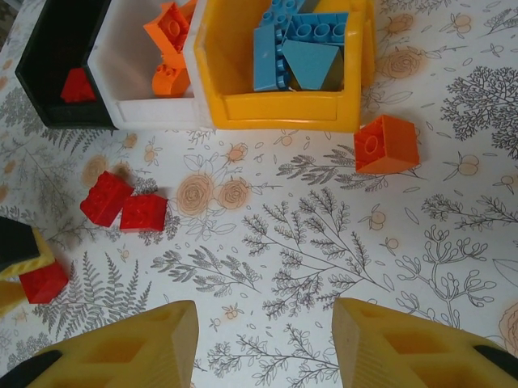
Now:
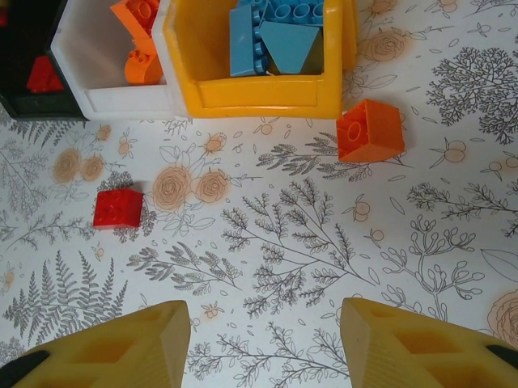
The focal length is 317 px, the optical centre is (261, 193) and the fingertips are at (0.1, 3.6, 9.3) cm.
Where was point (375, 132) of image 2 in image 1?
[391, 146]
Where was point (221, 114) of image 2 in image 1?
[244, 126]
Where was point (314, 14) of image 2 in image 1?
[334, 33]
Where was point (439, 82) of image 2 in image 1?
[453, 98]
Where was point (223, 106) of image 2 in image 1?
[247, 118]
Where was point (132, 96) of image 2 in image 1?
[159, 108]
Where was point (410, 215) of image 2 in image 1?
[424, 225]
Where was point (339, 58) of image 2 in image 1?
[358, 76]
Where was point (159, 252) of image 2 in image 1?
[181, 255]
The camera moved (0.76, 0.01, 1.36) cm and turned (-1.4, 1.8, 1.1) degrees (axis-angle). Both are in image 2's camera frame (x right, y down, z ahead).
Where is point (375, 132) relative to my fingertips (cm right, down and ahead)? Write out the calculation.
In image 1: (391, 146)
Lens distortion: small
With the camera's turn undone = (391, 146) rotated by (1.4, -1.8, -1.1) degrees = (379, 136)
Disparity in x = 379 - 375 = 4 px, too small to triangulate
Depth: about 19.3 cm
Right of the camera = (x - centre x) * depth / focal length = (375 - 261) * 19.3 / 317 = 6.9 cm
Down from the camera = (y - centre y) * depth / focal length = (132 - 193) * 19.3 / 317 = -3.7 cm
From the fingertips = (right, down, depth) - fingertips = (6.9, -3.7, 19.3) - (0.1, 3.6, 9.3) = (6.8, -7.3, 10.0) cm
Between the fingers? no
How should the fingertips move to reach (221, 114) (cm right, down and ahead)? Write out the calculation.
In image 1: (244, 126)
Lens distortion: small
With the camera's turn undone = (244, 126) rotated by (1.4, -1.8, -1.1) degrees = (233, 118)
Disparity in x = 233 - 221 = 12 px
Pixels from centre = 233 - 261 = -28 px
Depth = (focal length * move right - pixels from centre * move ahead) / disparity = (317 * 0.76 - (-28) * 1.36) / 12 = (240.92 - (-38.08)) / 12 = 279 / 12 = 23.2 cm
Right of the camera = (x - centre x) * depth / focal length = (221 - 261) * 23.2 / 317 = -2.9 cm
Down from the camera = (y - centre y) * depth / focal length = (114 - 193) * 23.2 / 317 = -5.8 cm
From the fingertips = (right, down, depth) - fingertips = (-2.9, -5.8, 23.2) - (0.1, 3.6, 9.3) = (-3.0, -9.4, 13.9) cm
Between the fingers? no
